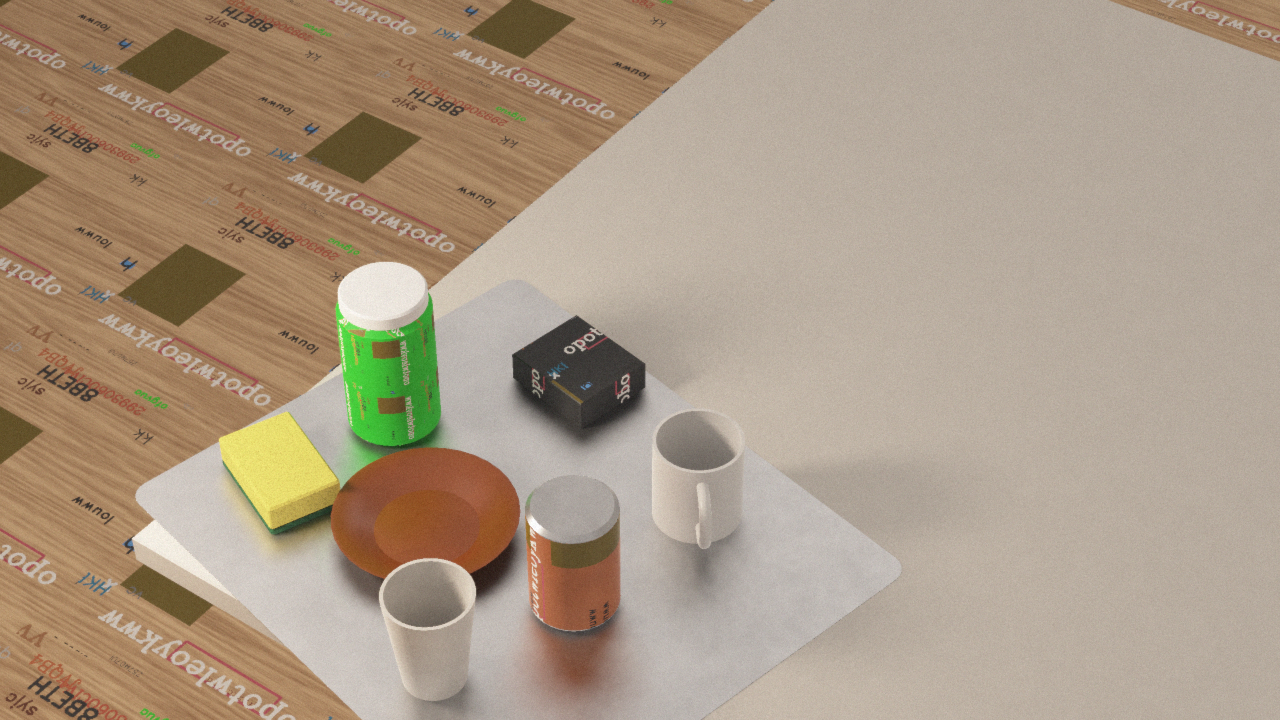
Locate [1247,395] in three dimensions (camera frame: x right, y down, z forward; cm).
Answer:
(53.8, 3.1, 208.5)

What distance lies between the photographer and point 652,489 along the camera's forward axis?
76.98 inches

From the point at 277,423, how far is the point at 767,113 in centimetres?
65.8

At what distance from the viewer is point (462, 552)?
1.94 m

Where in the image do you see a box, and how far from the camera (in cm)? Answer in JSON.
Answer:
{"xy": [579, 371], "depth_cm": 206.3}

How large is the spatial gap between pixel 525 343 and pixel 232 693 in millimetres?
874

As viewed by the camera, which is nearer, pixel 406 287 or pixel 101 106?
pixel 406 287

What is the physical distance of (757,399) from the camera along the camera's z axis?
2.08 metres

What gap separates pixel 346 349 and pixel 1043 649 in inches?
24.53

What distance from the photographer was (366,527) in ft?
6.41

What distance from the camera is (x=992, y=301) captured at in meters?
2.18

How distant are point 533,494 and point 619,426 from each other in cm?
23.0

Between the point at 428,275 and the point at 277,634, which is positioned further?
the point at 428,275

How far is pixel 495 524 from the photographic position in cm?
195.2

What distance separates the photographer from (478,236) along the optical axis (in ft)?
11.29

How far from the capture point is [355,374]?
198.4 cm

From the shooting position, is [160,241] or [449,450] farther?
[160,241]

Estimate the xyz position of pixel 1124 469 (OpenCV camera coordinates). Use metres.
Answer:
(0.415, 0.094, 2.016)

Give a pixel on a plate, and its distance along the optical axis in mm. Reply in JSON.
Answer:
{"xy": [425, 511], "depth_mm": 1973}
